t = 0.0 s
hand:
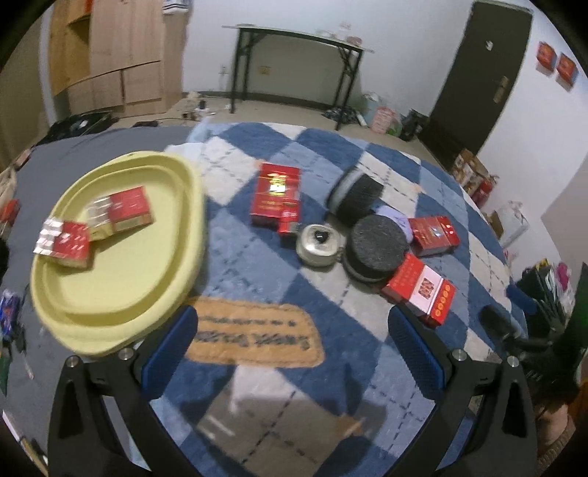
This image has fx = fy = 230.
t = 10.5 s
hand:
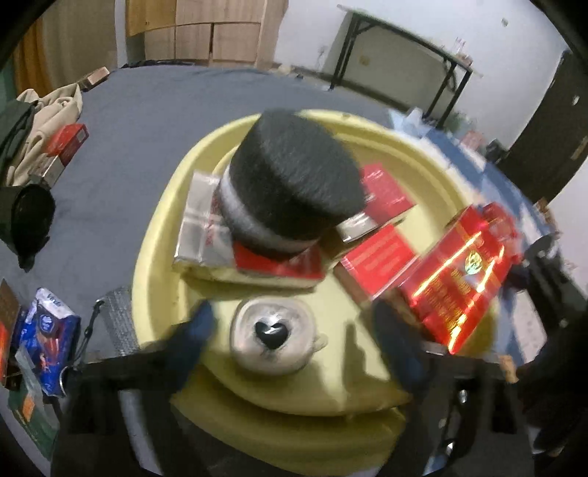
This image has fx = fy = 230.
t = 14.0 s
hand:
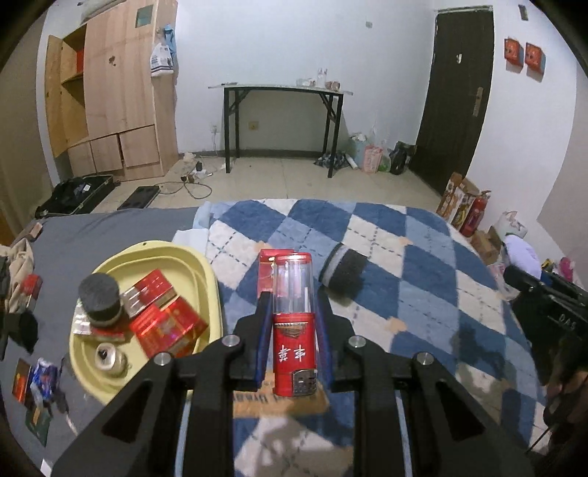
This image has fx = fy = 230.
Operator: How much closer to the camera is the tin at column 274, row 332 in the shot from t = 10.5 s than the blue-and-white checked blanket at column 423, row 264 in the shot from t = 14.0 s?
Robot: 28.9 cm
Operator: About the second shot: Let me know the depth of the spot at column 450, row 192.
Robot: 17.9 cm
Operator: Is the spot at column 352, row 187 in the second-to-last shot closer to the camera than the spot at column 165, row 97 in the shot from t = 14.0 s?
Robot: yes
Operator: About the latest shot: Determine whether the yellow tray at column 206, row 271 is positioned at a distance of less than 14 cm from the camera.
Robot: no
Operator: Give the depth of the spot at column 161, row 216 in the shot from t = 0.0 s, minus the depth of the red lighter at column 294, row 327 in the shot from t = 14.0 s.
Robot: 15.4 cm
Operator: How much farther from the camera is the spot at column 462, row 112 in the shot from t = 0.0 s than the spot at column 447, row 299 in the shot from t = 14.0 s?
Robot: 107.2 cm
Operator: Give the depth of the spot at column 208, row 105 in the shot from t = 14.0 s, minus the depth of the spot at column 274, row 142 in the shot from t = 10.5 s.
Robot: 160.4 cm
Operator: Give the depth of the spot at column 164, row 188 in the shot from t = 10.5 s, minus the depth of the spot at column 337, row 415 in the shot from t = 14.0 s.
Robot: -4.6 cm
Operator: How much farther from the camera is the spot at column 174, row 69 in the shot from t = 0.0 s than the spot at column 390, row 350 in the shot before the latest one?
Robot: 119.5 cm
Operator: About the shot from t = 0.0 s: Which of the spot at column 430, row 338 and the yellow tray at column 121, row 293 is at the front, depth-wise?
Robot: the spot at column 430, row 338
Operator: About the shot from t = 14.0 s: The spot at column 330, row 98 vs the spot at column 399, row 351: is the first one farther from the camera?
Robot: yes
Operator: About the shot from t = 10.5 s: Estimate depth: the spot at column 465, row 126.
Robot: 134.6 cm
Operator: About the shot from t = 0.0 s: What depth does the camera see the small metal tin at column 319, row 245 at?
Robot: 24.5 cm
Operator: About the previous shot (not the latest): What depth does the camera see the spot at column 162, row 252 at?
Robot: 11.4 cm
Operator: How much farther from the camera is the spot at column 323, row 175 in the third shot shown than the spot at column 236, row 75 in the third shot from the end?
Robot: 62.8 cm
